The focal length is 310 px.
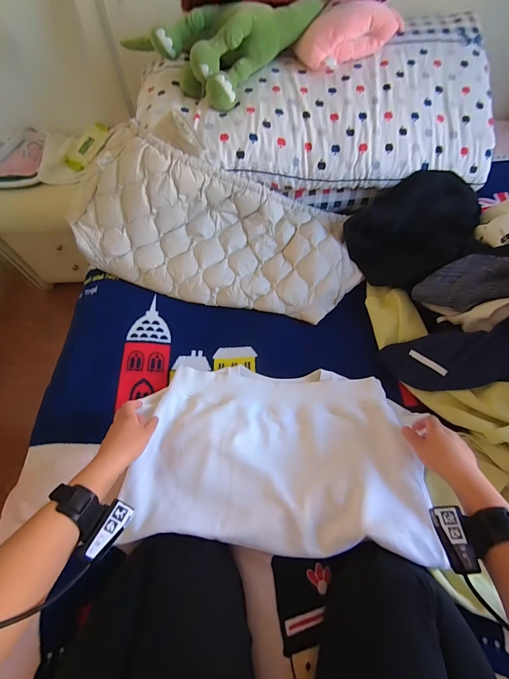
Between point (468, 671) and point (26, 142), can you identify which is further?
point (26, 142)

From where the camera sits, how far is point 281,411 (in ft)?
2.007

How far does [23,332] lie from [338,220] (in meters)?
1.395

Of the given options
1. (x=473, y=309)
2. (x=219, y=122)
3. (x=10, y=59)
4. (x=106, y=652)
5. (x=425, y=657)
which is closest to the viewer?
(x=425, y=657)

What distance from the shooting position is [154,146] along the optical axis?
0.647 metres

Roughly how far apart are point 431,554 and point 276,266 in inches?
23.75

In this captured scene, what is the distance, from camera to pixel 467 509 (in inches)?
15.74

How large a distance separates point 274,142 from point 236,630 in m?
0.907

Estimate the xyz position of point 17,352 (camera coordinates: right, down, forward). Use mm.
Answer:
(-1045, 56, 1354)

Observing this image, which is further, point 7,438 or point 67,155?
point 7,438

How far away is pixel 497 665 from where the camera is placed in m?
0.447

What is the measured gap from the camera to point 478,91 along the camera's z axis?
0.710 metres

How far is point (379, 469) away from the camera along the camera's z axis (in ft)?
1.824

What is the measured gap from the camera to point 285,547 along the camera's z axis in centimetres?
47.6

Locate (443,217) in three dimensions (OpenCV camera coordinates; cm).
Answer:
(42.8, -27.5, 69.4)

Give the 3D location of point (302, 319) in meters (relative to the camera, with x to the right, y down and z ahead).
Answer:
(0.111, -0.047, 0.714)

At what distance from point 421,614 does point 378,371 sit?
0.394m

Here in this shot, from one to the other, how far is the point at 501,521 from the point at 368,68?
0.903 metres

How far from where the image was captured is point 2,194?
1.131 m

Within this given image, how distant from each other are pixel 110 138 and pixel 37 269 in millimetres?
870

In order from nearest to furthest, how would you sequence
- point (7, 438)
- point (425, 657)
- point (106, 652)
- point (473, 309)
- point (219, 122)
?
point (425, 657) < point (106, 652) < point (473, 309) < point (219, 122) < point (7, 438)

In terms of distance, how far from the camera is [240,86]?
0.705 meters

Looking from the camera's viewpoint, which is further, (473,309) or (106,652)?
(473,309)
